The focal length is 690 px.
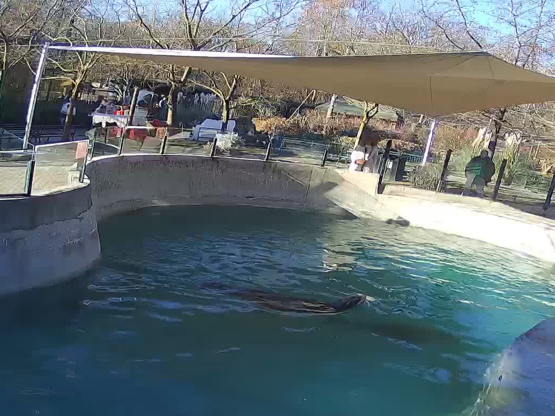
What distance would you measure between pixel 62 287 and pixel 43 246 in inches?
23.3

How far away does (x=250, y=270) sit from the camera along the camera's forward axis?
10780 millimetres

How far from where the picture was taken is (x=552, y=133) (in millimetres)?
30762

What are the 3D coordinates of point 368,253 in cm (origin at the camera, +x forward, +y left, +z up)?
(1286, -170, -86)

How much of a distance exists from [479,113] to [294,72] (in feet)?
46.7

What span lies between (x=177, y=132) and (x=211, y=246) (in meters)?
4.99

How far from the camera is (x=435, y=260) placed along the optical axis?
12.8 meters

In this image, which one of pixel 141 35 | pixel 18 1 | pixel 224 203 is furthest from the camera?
pixel 141 35

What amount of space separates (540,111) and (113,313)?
20.6 m

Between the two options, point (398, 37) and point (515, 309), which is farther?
point (398, 37)

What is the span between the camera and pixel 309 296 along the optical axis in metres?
9.76

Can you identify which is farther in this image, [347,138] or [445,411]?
[347,138]

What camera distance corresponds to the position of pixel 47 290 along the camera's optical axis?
8.79m

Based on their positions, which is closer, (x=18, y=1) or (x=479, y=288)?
(x=479, y=288)

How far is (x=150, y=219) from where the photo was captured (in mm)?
13610

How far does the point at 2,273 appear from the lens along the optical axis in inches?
330

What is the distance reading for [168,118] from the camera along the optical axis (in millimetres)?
23479

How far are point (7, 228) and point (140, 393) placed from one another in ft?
10.4

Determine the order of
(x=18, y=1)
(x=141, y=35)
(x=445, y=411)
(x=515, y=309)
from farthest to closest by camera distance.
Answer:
1. (x=141, y=35)
2. (x=18, y=1)
3. (x=515, y=309)
4. (x=445, y=411)

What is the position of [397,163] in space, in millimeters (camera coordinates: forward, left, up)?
(18275, -3186, 1182)

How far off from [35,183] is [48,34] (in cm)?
1237

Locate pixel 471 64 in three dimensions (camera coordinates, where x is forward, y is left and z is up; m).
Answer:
(9.32, -2.62, 1.93)

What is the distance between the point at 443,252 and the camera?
44.5 ft
